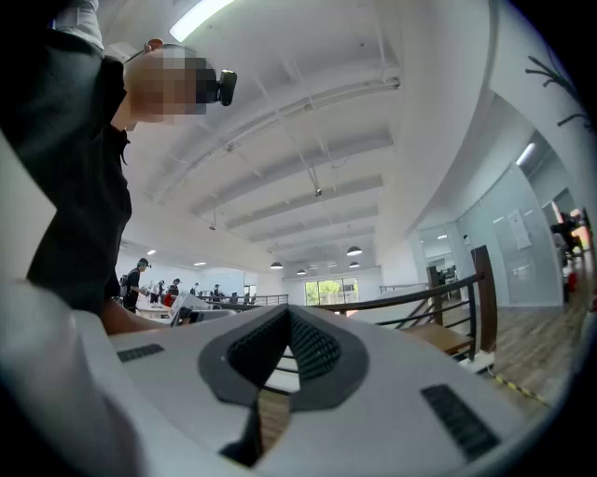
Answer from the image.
Quick one: the surface at (x=284, y=287) or the dark railing at pixel (x=410, y=298), which is farther out from the camera?
=> surface at (x=284, y=287)
What's the camera's distance to the surface at (x=294, y=253)? Report lengths in m. Digits only.
=> 6.83
Camera distance of the surface at (x=353, y=155)? Report lengths in m. Digits only.
=> 2.46
Give me the range from the camera to the surface at (x=189, y=136). Report lengths in m. Digits only.
=> 1.74
